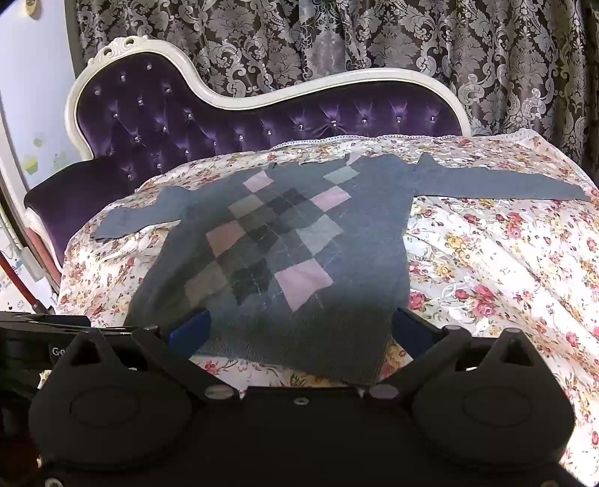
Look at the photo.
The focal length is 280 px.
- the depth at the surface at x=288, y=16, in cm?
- 55.8 cm
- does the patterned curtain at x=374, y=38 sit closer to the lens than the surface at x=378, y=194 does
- no
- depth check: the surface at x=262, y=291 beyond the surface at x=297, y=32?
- no
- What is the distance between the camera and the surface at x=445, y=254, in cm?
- 29.4 cm
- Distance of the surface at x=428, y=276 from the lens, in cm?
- 27.0 cm
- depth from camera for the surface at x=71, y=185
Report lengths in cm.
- 56.9 cm
